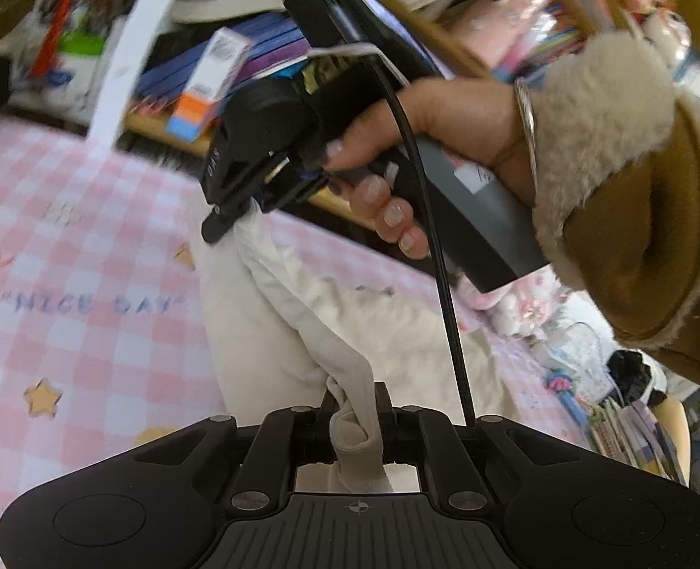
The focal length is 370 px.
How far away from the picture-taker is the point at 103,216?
0.951 feet

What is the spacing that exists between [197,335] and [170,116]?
12.28 inches

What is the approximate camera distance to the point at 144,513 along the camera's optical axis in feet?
0.16

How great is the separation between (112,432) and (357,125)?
218mm

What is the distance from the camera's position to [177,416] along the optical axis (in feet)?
0.70

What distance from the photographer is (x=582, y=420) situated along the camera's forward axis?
0.61 m

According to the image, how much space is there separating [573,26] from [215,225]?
670 millimetres

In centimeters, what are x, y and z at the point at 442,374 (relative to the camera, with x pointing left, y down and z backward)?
(-11.5, 11.2, -44.1)

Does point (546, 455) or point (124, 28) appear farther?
point (124, 28)

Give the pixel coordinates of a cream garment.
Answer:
[280, 318]

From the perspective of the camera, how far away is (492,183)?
0.514 ft

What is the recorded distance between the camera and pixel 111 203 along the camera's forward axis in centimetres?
30.9

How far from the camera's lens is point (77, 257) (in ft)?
0.80

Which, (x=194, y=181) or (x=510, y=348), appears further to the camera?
(x=510, y=348)

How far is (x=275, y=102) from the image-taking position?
0.14 m

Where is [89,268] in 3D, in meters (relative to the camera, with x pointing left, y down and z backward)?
(0.211, -0.015, -0.244)

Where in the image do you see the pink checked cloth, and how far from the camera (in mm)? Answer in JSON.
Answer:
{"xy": [76, 268], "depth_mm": 236}

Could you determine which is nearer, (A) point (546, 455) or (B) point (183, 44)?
(A) point (546, 455)

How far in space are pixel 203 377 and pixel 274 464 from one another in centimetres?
20.3
